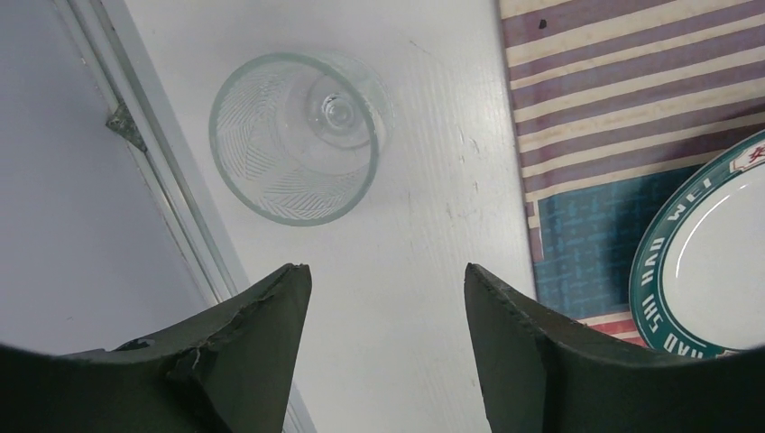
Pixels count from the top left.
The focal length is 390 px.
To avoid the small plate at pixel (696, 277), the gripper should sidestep left.
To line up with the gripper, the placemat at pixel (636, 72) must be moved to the left in this image.
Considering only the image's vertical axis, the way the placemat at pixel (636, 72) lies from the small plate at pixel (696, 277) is up.
